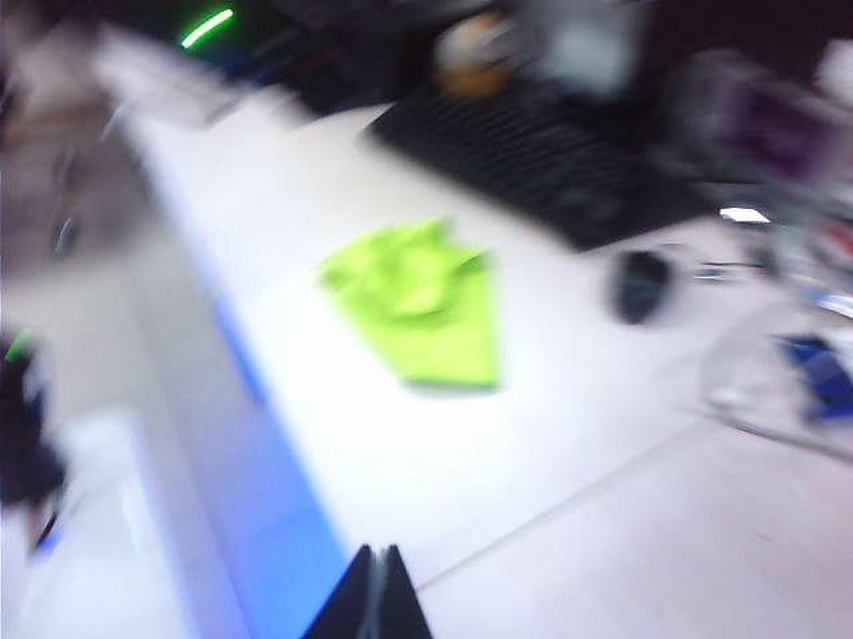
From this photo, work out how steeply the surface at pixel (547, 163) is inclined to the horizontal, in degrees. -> 9
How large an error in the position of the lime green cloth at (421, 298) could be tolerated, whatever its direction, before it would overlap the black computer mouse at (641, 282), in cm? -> 12.2
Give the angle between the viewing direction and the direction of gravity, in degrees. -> 43
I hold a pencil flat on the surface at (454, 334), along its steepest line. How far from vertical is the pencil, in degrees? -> 87
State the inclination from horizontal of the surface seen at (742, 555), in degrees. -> 0
